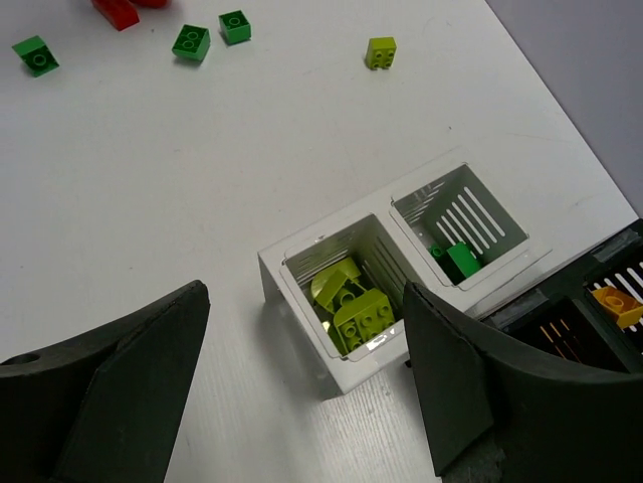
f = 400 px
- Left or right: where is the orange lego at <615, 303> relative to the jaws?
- Right, no doubt.
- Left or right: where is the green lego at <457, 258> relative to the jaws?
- Right, no doubt.
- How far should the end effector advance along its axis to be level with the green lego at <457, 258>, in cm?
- Close to 12.7 cm.
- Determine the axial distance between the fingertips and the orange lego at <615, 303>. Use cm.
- That'd be 9.2 cm.
